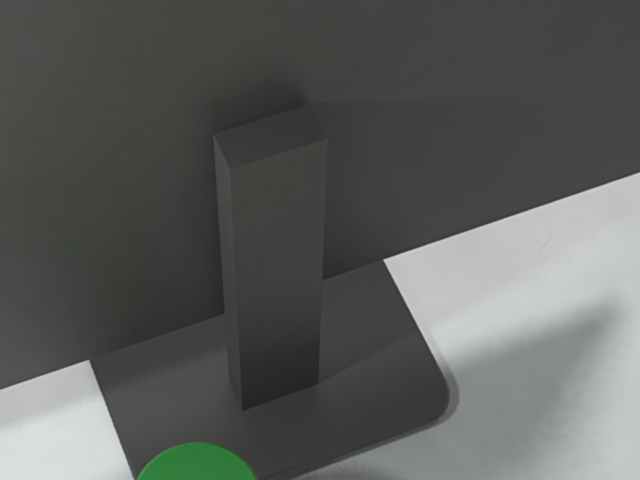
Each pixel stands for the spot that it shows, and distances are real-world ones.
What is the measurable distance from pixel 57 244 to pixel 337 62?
0.182m

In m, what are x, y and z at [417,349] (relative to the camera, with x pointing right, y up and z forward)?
(0.067, -0.075, 1.030)

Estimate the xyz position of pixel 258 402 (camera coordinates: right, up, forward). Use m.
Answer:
(-0.041, -0.109, 1.000)

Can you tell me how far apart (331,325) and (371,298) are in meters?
0.036

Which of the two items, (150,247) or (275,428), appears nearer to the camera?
(150,247)

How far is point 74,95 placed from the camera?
72.5 centimetres

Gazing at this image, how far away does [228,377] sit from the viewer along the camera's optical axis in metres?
1.015

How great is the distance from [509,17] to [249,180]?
0.168 metres

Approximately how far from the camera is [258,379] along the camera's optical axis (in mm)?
974

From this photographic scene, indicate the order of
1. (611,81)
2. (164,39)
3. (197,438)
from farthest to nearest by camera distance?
(197,438), (611,81), (164,39)

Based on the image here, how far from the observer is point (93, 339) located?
35.72 inches

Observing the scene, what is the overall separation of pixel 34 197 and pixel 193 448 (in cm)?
18.6

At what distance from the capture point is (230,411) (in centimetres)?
100.1

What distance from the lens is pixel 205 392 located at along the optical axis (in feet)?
3.308

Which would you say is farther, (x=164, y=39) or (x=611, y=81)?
(x=611, y=81)

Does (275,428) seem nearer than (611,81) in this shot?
No

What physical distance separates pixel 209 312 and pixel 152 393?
10.2cm

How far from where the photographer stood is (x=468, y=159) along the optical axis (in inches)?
35.96

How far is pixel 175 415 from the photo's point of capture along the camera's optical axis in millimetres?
998

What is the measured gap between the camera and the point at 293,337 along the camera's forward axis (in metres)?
0.948

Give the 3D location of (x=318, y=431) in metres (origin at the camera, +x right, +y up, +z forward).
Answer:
(-0.001, -0.127, 0.994)

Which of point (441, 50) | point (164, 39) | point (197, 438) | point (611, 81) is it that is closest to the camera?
point (164, 39)

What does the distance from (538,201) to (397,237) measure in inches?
4.10
